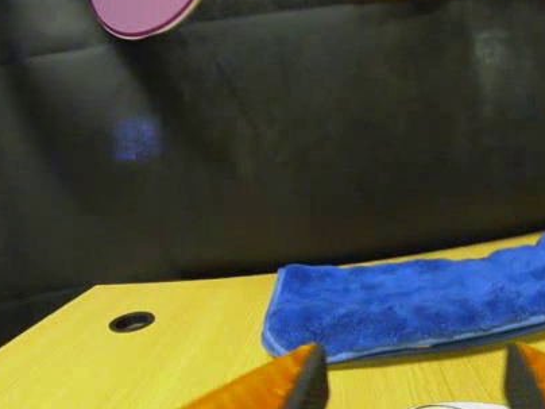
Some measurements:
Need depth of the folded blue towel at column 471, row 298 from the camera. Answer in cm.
Around 28.1 centimeters.

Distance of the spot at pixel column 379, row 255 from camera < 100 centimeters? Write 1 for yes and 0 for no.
1

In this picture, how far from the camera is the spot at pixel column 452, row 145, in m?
Around 0.442 meters.

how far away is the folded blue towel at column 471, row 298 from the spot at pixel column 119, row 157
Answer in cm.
Around 43.1 centimeters.

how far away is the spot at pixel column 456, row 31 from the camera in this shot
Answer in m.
Around 0.402 meters.

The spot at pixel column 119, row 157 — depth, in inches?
Around 20.2 inches.

